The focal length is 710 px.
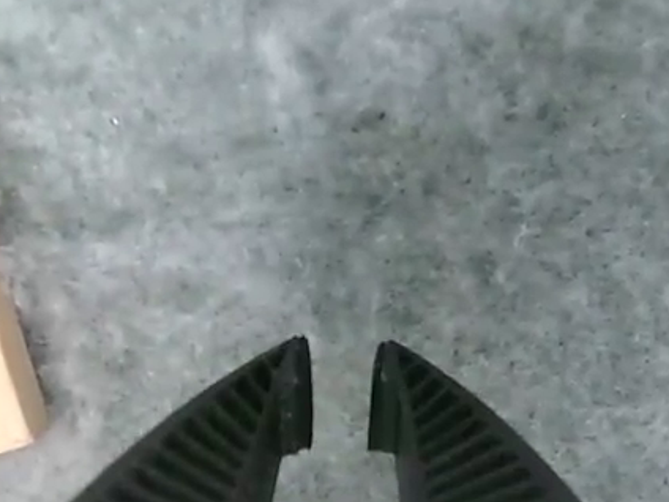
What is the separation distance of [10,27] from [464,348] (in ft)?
0.339

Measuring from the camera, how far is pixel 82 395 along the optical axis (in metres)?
0.141

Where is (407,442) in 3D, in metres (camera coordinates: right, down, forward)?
(0.011, 0.028, 0.105)

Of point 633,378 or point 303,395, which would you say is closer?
point 303,395

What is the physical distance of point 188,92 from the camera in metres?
0.133

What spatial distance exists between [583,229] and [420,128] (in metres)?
0.037

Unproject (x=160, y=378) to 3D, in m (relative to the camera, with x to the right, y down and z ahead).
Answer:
(-0.034, 0.025, 0.140)

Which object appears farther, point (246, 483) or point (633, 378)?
point (633, 378)

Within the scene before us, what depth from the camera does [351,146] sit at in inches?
5.24

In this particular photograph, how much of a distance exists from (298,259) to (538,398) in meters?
0.055

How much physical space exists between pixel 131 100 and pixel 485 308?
0.077 metres

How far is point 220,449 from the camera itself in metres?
0.100

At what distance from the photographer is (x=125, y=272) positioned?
0.452ft

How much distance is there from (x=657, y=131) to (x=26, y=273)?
0.401 feet

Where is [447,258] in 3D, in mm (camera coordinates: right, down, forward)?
(22, 1, 136)

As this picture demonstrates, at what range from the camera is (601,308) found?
13.7 centimetres

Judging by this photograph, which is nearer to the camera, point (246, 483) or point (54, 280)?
point (246, 483)

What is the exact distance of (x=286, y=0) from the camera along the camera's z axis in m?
0.130

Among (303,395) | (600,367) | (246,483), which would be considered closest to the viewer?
(246,483)

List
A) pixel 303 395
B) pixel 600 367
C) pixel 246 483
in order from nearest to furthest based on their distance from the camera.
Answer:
pixel 246 483 < pixel 303 395 < pixel 600 367

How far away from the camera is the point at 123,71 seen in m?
0.133

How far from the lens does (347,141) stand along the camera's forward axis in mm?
133
